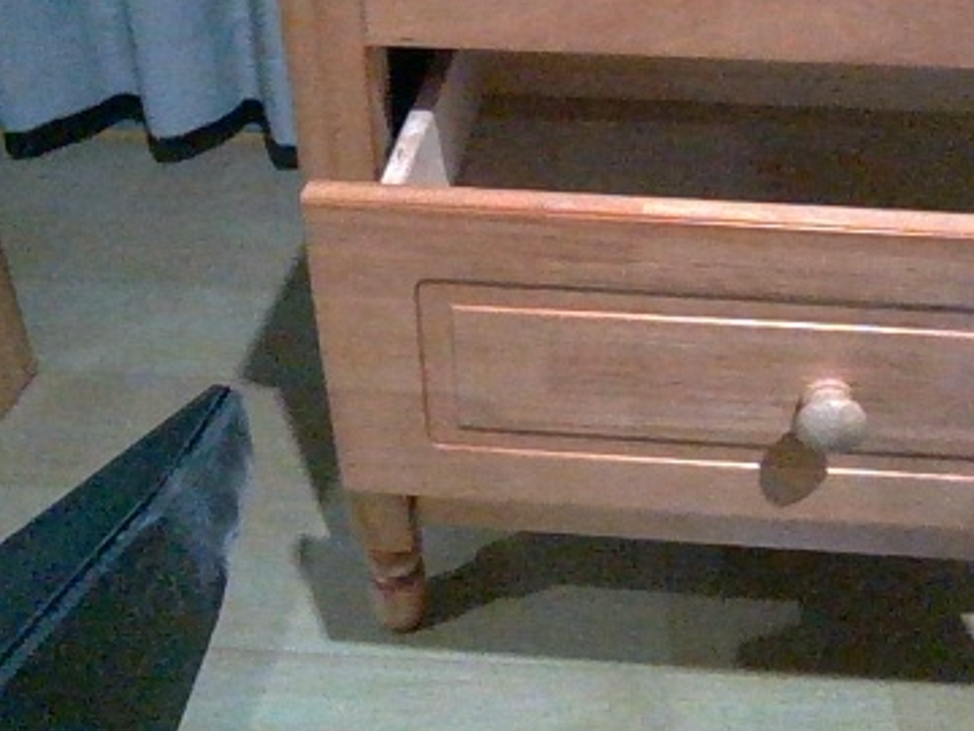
Relative to the gripper, the nightstand is on the right.
The side-to-side move that centers the gripper on the drawer near (593, 285) is 0.003 meters to the left.
The approach depth from the fingertips to the drawer near (593, 285) is about 0.239 meters.
Measured along the approach axis, the fingertips are short of the nightstand by 0.235 meters.
